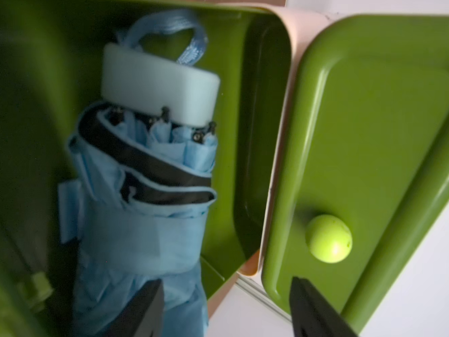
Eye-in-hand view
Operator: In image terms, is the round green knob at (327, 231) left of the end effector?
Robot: No
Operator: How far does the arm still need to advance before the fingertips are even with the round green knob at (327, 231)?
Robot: 0.030m
